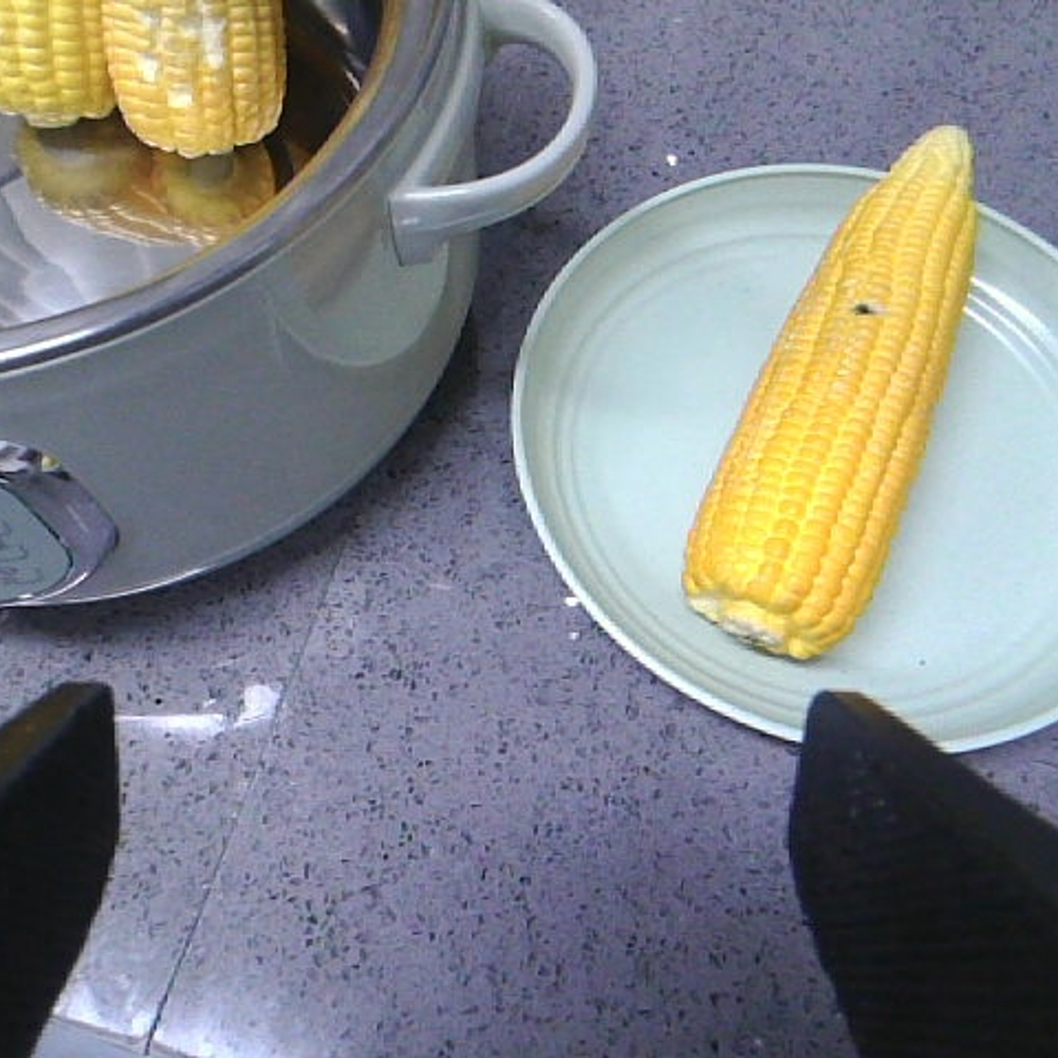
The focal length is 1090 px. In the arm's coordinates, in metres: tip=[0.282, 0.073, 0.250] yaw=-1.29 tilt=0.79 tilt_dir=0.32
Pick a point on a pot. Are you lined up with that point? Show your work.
Pot: pixel (42, 391)
Spot straight below the gripper: (481, 897)
Error right in the picture ~ -0.088 m
Error up in the picture ~ 0.088 m
Picture right, in the arm's axes = (cos(yaw), sin(yaw)) = (cos(-1.29), sin(-1.29)) = (0.277, -0.961)
Picture up, in the arm's axes = (-sin(yaw), cos(yaw)) = (0.961, 0.277)
Move = error right * picture right + error up * picture up = -0.088 * (0.277, -0.961) + 0.088 * (0.961, 0.277) = (0.060, 0.109) m
Goal = tip + move = (0.282, 0.073) + (0.060, 0.109) = (0.342, 0.182) m
Length of the move = sqrt(0.060**2 + 0.109**2) = 0.124 m
Lined up (within 0.02 m)? 0.124 >= 0.02, so no
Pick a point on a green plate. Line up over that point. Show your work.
Green plate: pixel (1023, 594)
Spot straight below the gripper: (481, 897)
Error right in the picture ~ 0.156 m
Error up in the picture ~ 0.084 m
Picture right, in the arm's axes = (cos(yaw), sin(yaw)) = (cos(-1.29), sin(-1.29)) = (0.277, -0.961)
Picture up, in the arm's axes = (-sin(yaw), cos(yaw)) = (0.961, 0.277)
Move = error right * picture right + error up * picture up = 0.156 * (0.277, -0.961) + 0.084 * (0.961, 0.277) = (0.124, -0.127) m
Goal = tip + move = (0.282, 0.073) + (0.124, -0.127) = (0.406, -0.054) m
Length of the move = sqrt(0.124**2 + (-0.127)**2) = 0.177 m
Lined up to begin with (within 0.02 m)? 0.177 >= 0.02, so no
